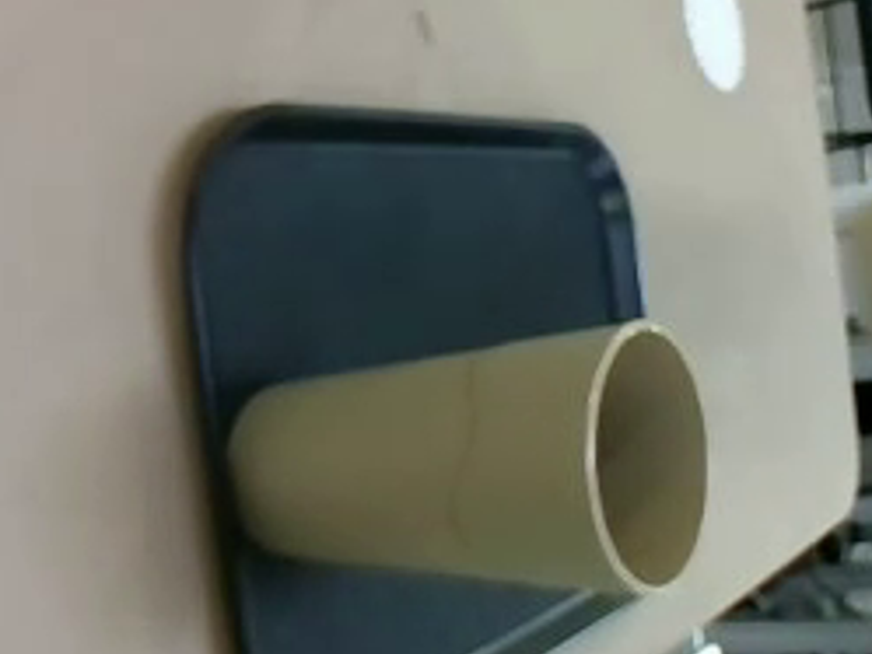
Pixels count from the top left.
In this shot, the vertical image direction of the white coaster near <712, 1> with respect to the black tray near <351, 236> is up.
As the camera sees it, getting the tan cup near <541, 463> to the black tray near <351, 236> takes a move of 78 millimetres to the left, 75 millimetres up and 161 millimetres forward.
Carrying the white coaster near <712, 1> to the tan cup near <541, 463> means a horizontal move to the left in the frame.
the depth move for the black tray near <351, 236> to reach the white coaster near <712, 1>, relative to the camera, is farther
